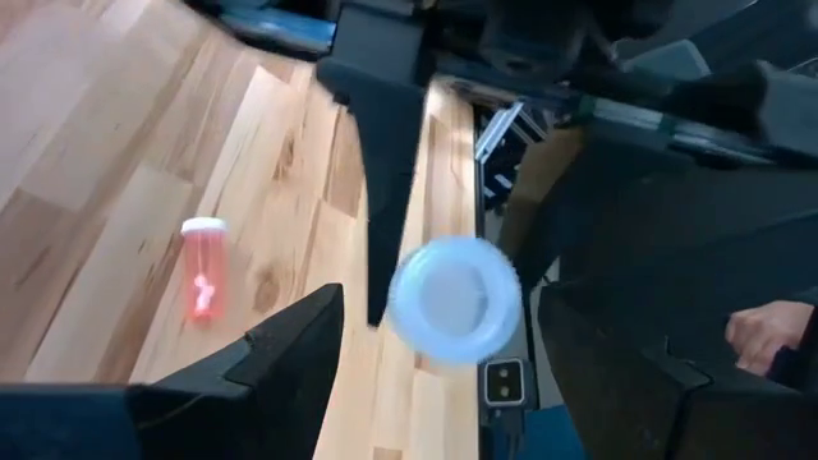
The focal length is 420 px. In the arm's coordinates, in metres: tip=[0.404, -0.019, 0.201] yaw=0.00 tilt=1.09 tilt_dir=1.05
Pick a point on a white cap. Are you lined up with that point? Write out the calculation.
White cap: pixel (455, 295)
Going straight down, the gripper lands at: (449, 305)
Gap right in the picture ~ -0.004 m
Gap up in the picture ~ 0.000 m
Picture right, in the arm's axes = (cos(yaw), sin(yaw)) = (cos(0.00), sin(0.00)) = (1.000, 0.000)
Picture up, in the arm's axes = (-sin(yaw), cos(yaw)) = (0.000, 1.000)
Move = gap right * picture right + gap up * picture up = -0.004 * (1.000, 0.000) + 0.000 * (0.000, 1.000) = (-0.004, 0.000) m
Target = tip + move = (0.404, -0.019) + (-0.004, 0.000) = (0.400, -0.019) m
Distance to move = sqrt((-0.004)**2 + 0.000**2) = 0.004 m
Lined up (within 0.02 m)? 0.004 < 0.02, so yes
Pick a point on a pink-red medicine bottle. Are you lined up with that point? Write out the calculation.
Pink-red medicine bottle: pixel (202, 229)
Going straight down, the gripper lands at: (449, 305)
Gap right in the picture ~ -0.019 m
Gap up in the picture ~ 0.103 m
Picture right, in the arm's axes = (cos(yaw), sin(yaw)) = (cos(0.00), sin(0.00)) = (1.000, 0.000)
Picture up, in the arm's axes = (-sin(yaw), cos(yaw)) = (0.000, 1.000)
Move = gap right * picture right + gap up * picture up = -0.019 * (1.000, 0.000) + 0.103 * (0.000, 1.000) = (-0.019, 0.103) m
Target = tip + move = (0.404, -0.019) + (-0.019, 0.103) = (0.385, 0.084) m
Distance to move = sqrt((-0.019)**2 + 0.103**2) = 0.105 m
Lined up (within 0.02 m)? 0.105 >= 0.02, so no
